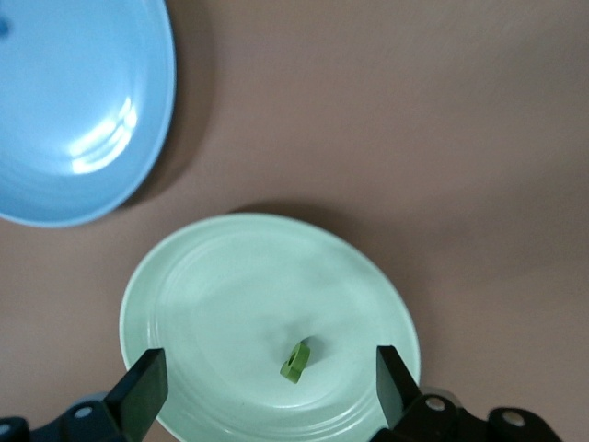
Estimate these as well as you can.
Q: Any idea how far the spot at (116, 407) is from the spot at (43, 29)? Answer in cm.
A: 22.4 centimetres
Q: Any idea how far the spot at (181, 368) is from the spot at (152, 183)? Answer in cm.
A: 14.0 centimetres
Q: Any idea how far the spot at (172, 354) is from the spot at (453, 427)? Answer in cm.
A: 22.0 centimetres
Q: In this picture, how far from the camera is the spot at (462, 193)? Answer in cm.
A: 20.7 centimetres
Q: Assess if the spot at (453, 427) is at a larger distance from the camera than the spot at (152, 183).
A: No
